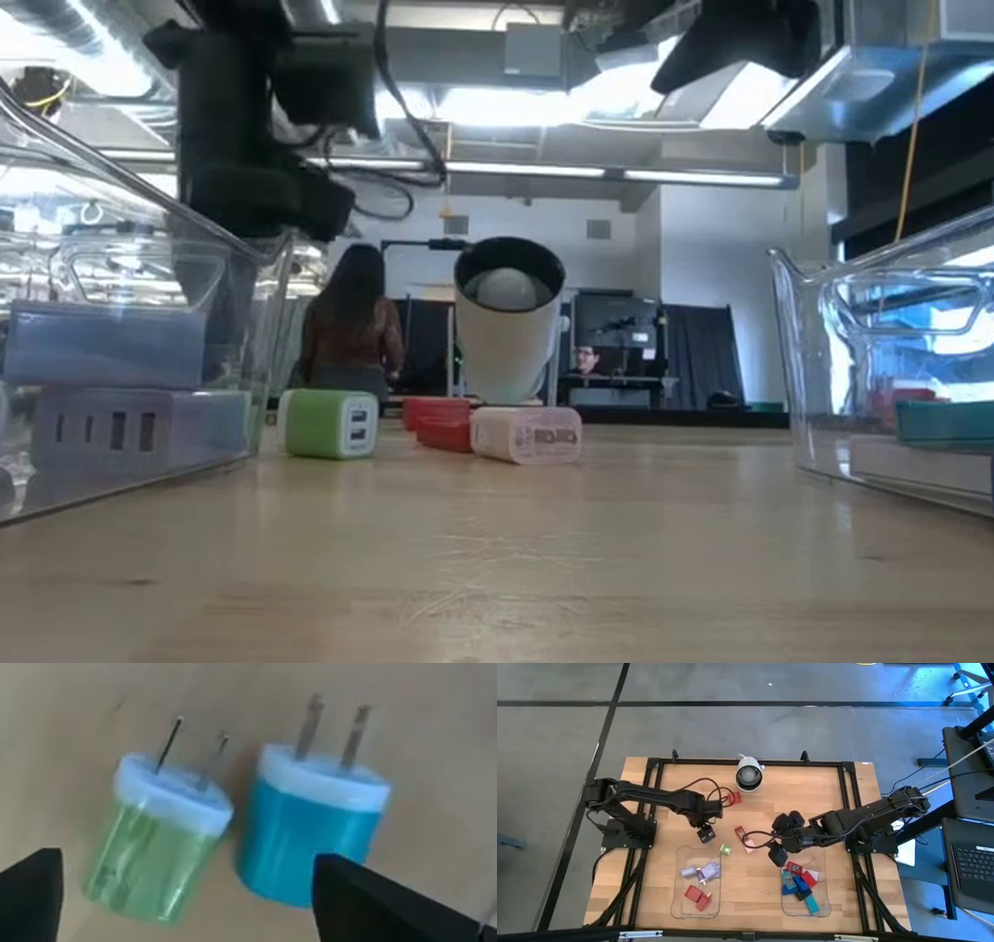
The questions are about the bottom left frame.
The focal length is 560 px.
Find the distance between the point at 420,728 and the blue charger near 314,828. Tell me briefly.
Roughly 2 inches.

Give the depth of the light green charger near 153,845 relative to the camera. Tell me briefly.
Maybe 5 inches.

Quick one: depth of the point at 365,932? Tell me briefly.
It's roughly 4 inches from the lens.

